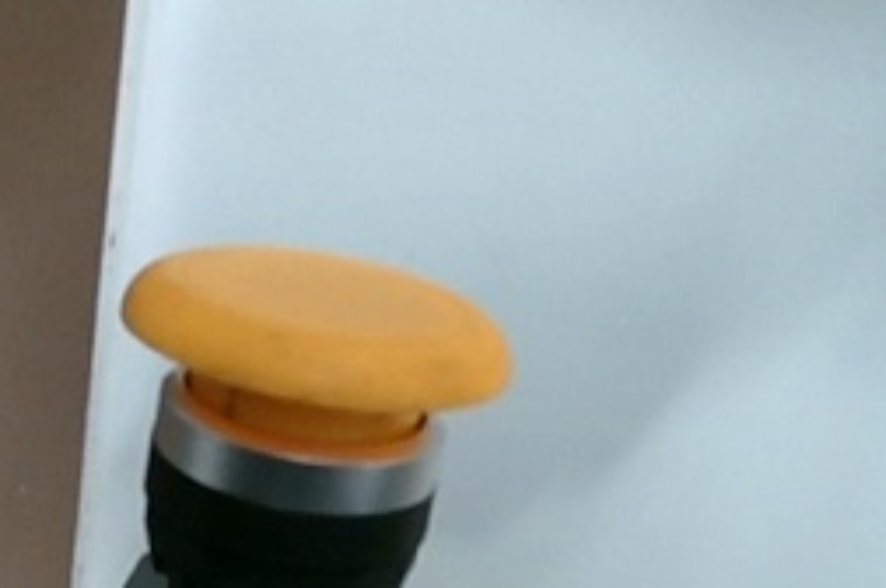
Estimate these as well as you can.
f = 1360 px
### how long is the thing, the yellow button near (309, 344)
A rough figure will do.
It measures roughly 4 cm.

